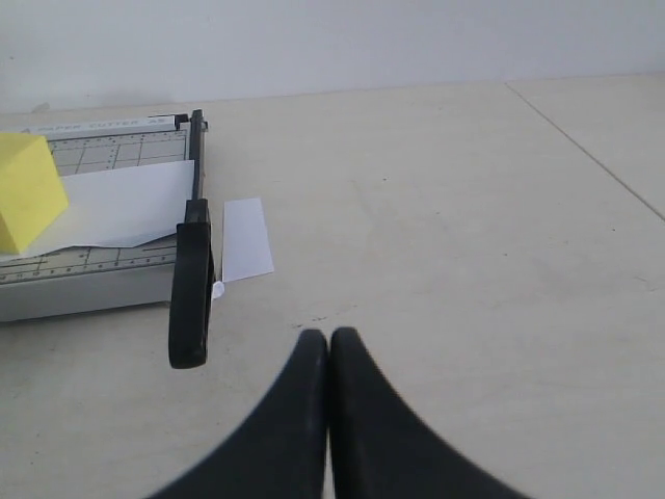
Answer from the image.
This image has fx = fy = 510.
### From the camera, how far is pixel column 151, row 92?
63.8 centimeters

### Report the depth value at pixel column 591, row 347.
33.6 centimeters

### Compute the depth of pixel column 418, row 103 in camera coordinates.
64.4 centimeters

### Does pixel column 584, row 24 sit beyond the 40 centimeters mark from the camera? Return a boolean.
true

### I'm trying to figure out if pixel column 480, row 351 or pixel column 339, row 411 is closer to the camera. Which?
pixel column 339, row 411

